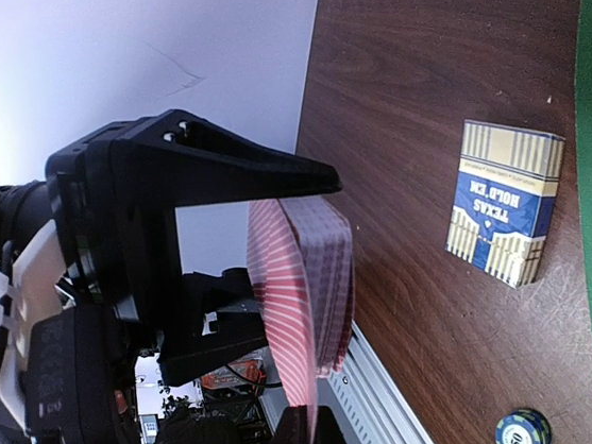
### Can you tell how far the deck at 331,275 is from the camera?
104 millimetres

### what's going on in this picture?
a black robot gripper is holding a stack of playing cards next to a dark wooden table with a texas hold'em card box and a poker chip on it.

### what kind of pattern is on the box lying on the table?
cream and gold stripes with a blue section

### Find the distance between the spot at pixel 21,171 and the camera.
468 millimetres

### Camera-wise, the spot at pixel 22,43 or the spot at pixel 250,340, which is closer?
The spot at pixel 250,340

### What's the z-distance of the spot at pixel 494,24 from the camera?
191 millimetres

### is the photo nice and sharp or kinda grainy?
it's a bit soft and grainy, like a low-res camera shot.

